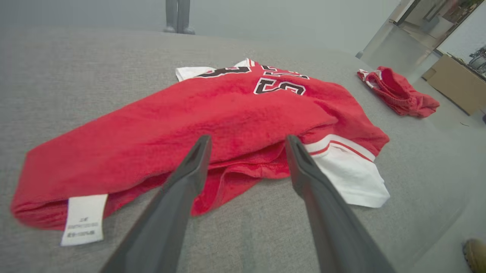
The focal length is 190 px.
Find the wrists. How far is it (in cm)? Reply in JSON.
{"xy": [396, 91], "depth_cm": 39.0}
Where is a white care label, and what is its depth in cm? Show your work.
Position in the image: (84, 217)
Opposite edges: (81, 244), (86, 196)
Size in the image = sqrt((86 - 81)^2 + (244 - 196)^2) = 48 px
Physical size: about 3.2 cm
Depth = focal length * physical size / size in the image = 190 * 3.2 / 48 = 12.7 cm
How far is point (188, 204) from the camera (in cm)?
7.7
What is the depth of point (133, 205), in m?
0.158
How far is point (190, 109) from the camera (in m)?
0.181
